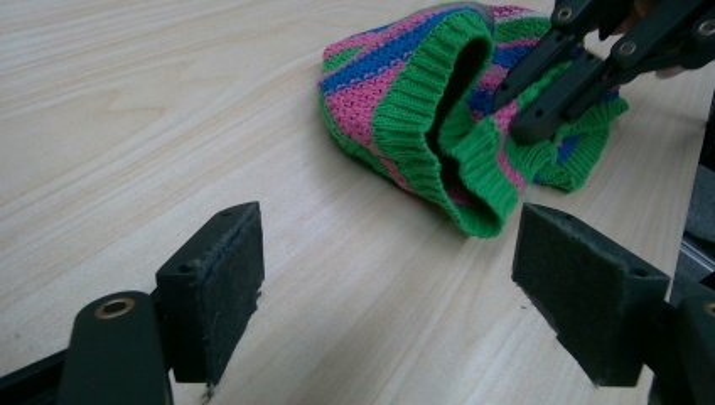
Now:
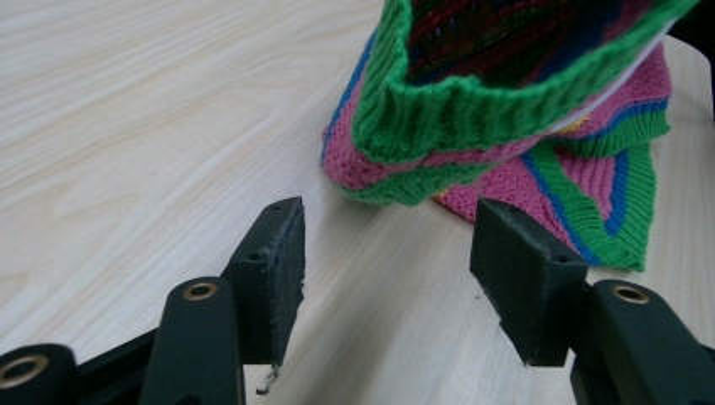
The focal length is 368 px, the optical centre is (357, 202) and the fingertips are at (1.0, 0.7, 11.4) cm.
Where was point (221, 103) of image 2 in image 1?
[298, 30]
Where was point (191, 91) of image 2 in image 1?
[276, 19]
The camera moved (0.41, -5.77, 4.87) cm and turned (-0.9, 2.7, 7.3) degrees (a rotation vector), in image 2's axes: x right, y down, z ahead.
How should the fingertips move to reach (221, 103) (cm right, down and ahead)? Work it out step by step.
Match in image 1: (298, 30)
Lens distortion: small
With the camera's turn undone = (298, 30) rotated by (0.9, -2.7, -7.3) degrees = (257, 31)
Shift in y = 31 - 103 = -72 px
Pixels from centre = 31 - 202 = -171 px
Depth = (focal length · move down - pixels from centre · move ahead) / shift = (368 · (-5.77) - (-171) · 4.87) / (-72) = (-2123.36 - (-832.77)) / (-72) = -1290.59 / (-72) = 17.9 cm
Right of the camera = (x - centre x) · depth / focal length = (221 - 357) · 17.9 / 368 = -6.6 cm
Down from the camera = (y - centre y) · depth / focal length = (103 - 202) · 17.9 / 368 = -4.8 cm
Offset = (right, down, depth) - fingertips = (-6.6, -4.8, 17.9) - (1.0, 0.7, 11.4) = (-7.6, -5.5, 6.5) cm
Would closing now pinch that exact spot? no
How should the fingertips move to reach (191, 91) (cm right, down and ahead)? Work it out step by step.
Match in image 1: (276, 19)
Lens distortion: small
With the camera's turn undone = (276, 19) rotated by (0.9, -2.7, -7.3) degrees = (233, 22)
Shift in y = 22 - 91 = -69 px
Pixels from centre = 22 - 202 = -180 px
Depth = (focal length · move down - pixels from centre · move ahead) / shift = (368 · (-5.77) - (-180) · 4.87) / (-69) = (-2123.36 - (-876.6)) / (-69) = -1246.76 / (-69) = 18.1 cm
Right of the camera = (x - centre x) · depth / focal length = (191 - 357) · 18.1 / 368 = -8.2 cm
Down from the camera = (y - centre y) · depth / focal length = (91 - 202) · 18.1 / 368 = -5.5 cm
Offset = (right, down, depth) - fingertips = (-8.2, -5.5, 18.1) - (1.0, 0.7, 11.4) = (-9.2, -6.2, 6.7) cm
Would closing now pinch that exact spot? no
